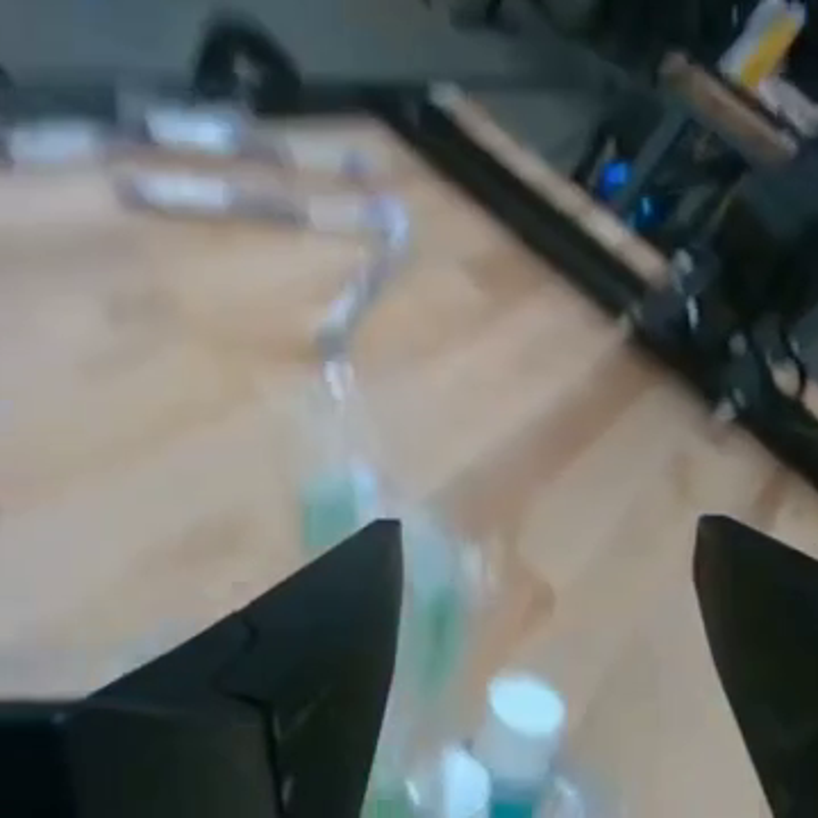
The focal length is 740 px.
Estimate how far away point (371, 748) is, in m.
0.088
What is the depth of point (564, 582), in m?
0.386
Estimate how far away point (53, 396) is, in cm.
31.5
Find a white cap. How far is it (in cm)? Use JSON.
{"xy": [519, 739], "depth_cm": 20.9}
